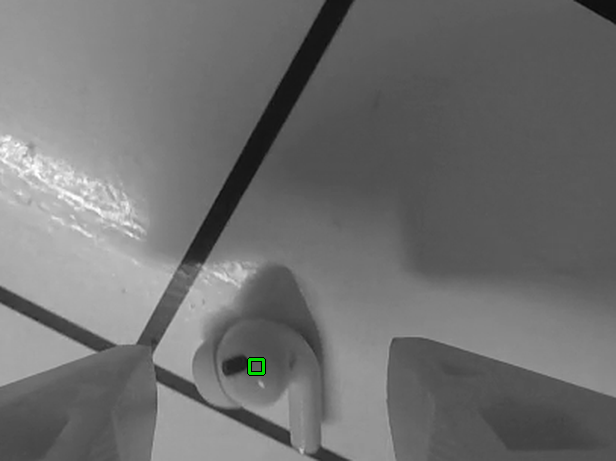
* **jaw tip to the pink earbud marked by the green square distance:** 1.0 cm
